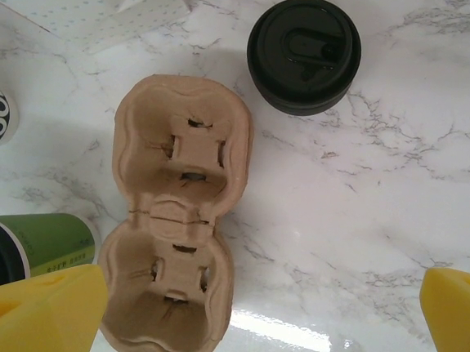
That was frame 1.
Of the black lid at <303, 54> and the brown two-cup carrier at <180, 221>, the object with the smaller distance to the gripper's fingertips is the brown two-cup carrier.
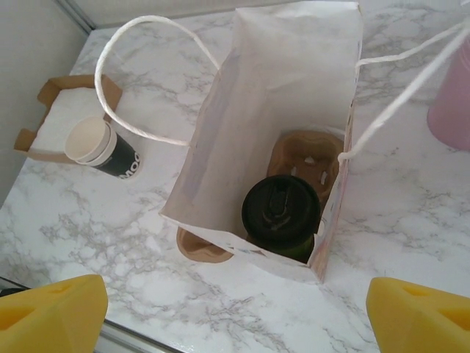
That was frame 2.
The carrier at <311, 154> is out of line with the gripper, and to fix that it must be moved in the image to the left.
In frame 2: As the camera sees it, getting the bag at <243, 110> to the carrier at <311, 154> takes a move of 114 millimetres to the right, 39 millimetres down and 132 millimetres forward.
